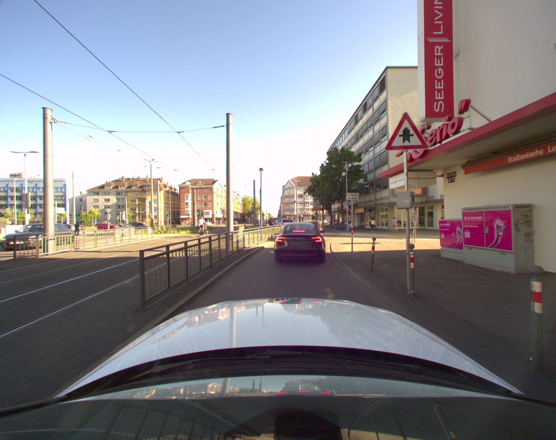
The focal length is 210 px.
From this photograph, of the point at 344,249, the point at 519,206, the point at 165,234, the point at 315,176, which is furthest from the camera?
the point at 315,176

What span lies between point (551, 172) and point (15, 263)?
53.2 ft

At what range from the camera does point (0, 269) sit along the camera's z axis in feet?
21.3

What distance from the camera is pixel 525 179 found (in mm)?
5339

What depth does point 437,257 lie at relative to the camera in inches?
294

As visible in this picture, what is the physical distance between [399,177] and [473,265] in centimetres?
390

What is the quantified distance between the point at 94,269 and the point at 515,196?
1219cm

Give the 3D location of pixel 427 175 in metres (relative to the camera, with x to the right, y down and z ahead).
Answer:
(5.68, -1.65, 8.11)

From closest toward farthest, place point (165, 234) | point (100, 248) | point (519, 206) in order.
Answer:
1. point (519, 206)
2. point (100, 248)
3. point (165, 234)

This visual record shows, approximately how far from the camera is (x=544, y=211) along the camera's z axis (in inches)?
195

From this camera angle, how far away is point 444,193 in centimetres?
788

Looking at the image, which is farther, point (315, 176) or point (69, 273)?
point (315, 176)

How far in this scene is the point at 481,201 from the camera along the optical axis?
6495 mm

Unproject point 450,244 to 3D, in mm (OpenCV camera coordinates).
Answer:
(5885, 893, 7260)

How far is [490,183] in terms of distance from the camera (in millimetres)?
6241

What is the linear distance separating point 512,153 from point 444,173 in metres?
2.62

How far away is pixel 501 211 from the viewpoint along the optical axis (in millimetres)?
5412

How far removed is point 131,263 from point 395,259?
9.26 metres

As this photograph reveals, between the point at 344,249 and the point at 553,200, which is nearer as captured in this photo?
the point at 553,200

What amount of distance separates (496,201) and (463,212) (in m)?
0.78

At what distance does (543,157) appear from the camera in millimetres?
4941

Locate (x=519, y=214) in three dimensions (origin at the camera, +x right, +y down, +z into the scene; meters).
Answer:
(5.97, -0.09, 5.23)

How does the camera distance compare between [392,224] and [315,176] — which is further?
[315,176]
